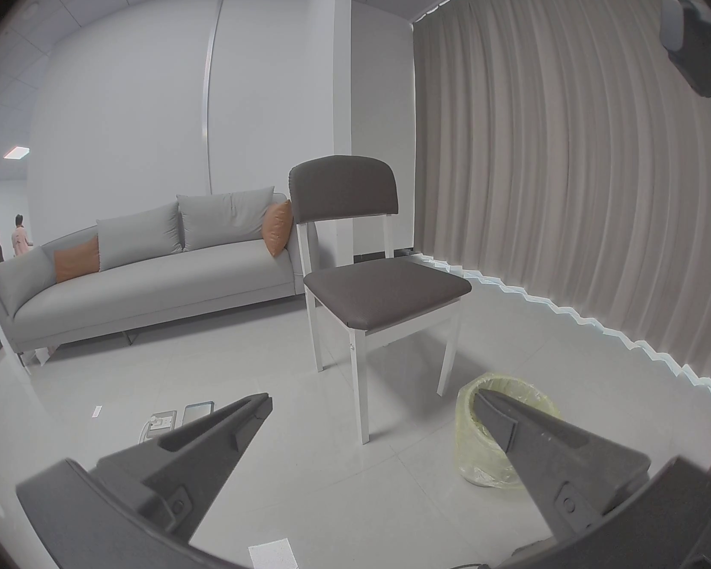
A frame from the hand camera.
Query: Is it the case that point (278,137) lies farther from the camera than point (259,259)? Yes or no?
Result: yes
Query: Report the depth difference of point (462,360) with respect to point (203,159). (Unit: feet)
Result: around -1.8 feet
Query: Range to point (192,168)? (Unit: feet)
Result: around 4.7 feet
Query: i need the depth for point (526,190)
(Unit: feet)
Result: around 4.2 feet
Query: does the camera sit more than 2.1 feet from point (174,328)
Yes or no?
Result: yes
